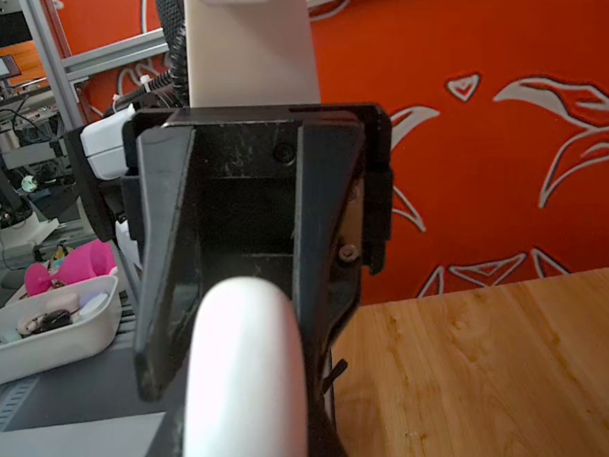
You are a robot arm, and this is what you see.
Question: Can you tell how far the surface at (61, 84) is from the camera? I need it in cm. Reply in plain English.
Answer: That's 61.6 cm.

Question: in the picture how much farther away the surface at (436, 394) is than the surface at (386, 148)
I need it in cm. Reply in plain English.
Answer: The gap is 39.3 cm.

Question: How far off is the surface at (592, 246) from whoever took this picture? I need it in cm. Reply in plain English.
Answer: Roughly 74.5 cm.

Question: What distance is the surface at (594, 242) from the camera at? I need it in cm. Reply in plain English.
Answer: Approximately 74.3 cm.

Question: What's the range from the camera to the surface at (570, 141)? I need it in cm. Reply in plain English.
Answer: 68.0 cm from the camera.

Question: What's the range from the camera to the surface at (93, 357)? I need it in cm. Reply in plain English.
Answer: Around 75.3 cm.

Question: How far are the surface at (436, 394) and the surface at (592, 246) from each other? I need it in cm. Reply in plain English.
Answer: That's roughly 35.8 cm.

